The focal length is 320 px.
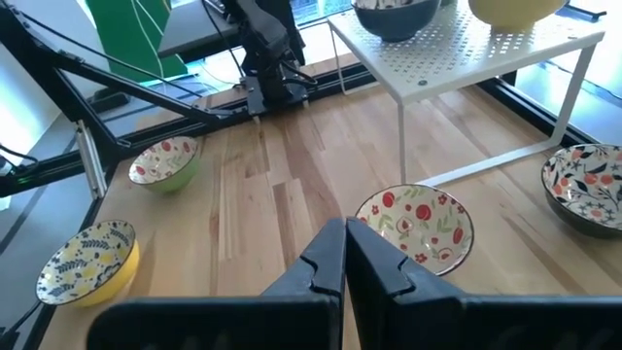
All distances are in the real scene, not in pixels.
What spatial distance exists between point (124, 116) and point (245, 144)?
292.6 cm

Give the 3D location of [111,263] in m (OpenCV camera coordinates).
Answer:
(-0.289, 0.125, 0.440)

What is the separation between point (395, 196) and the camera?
0.375 metres

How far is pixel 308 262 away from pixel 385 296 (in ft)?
0.061

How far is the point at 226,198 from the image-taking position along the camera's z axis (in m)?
0.506

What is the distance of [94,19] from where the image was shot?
262.7cm

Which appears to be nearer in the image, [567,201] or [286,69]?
[567,201]

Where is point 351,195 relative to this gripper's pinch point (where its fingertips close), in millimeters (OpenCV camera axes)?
(39, 11, 344)

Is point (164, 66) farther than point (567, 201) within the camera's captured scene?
Yes

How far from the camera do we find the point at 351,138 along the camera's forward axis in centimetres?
55.1

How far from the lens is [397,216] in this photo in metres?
0.379

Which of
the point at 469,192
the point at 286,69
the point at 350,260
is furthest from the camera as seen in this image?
the point at 286,69

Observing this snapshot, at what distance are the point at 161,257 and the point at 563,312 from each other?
488 mm

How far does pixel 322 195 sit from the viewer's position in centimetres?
46.5

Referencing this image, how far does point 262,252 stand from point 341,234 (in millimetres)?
344

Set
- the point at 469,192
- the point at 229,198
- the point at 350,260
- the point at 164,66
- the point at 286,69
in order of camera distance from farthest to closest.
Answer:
the point at 164,66 → the point at 286,69 → the point at 229,198 → the point at 469,192 → the point at 350,260

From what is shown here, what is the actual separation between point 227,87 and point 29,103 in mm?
3282

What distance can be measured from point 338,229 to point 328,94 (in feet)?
2.018

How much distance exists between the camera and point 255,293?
0.372 meters

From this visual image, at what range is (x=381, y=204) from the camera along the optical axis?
1.226ft

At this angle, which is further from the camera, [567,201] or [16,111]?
[16,111]

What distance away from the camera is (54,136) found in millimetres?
2915

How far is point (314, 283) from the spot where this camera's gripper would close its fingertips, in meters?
0.048

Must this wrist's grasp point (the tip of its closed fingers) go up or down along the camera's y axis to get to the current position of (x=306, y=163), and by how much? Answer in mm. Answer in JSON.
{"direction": "up", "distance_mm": 38}

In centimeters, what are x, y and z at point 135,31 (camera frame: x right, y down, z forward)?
(-155.8, -123.7, 268.8)

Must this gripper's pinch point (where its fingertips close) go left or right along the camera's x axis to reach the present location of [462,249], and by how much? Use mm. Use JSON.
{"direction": "right", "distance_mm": 133}

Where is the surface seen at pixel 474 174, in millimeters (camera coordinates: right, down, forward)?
(218, -1, 432)
